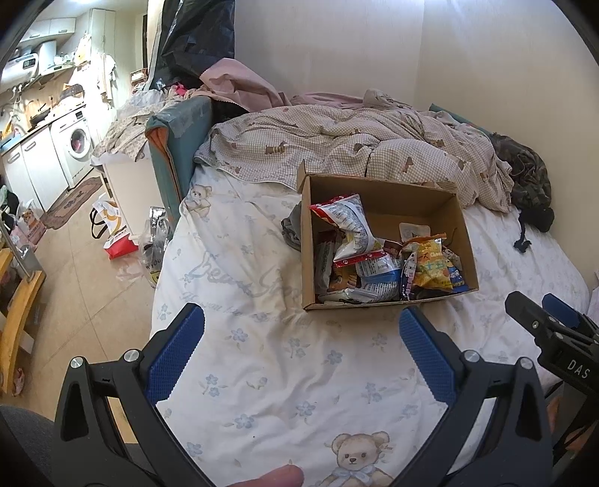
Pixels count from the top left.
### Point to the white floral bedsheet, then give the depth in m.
(261, 367), 0.267 m

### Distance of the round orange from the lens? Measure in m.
No round orange in view, so I can't say.

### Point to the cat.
There isn't a cat in this view.

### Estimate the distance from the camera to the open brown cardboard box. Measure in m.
I'd say 0.369 m.

